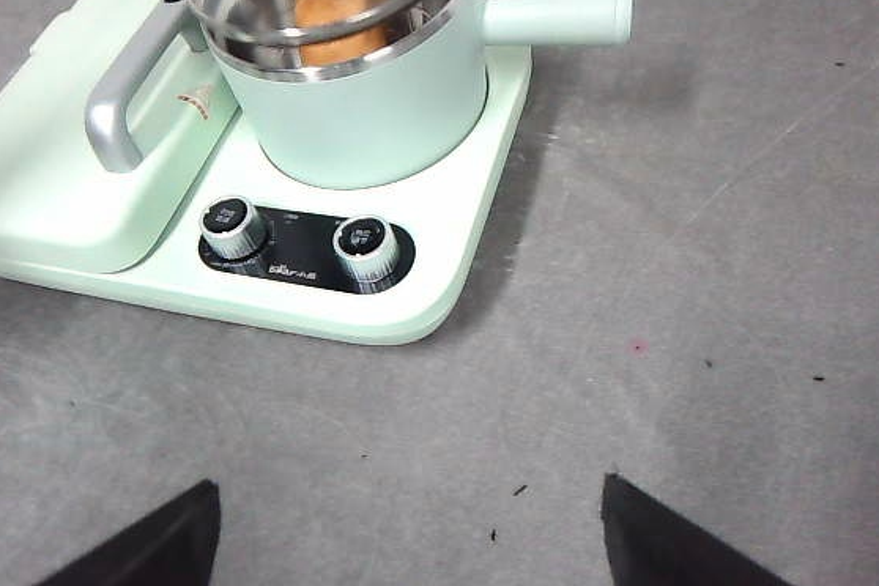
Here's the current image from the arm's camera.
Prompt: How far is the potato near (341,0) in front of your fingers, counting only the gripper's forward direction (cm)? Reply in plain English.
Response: The gripper's remaining advance to be level with the potato near (341,0) is 31.8 cm.

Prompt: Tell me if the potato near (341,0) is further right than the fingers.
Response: no

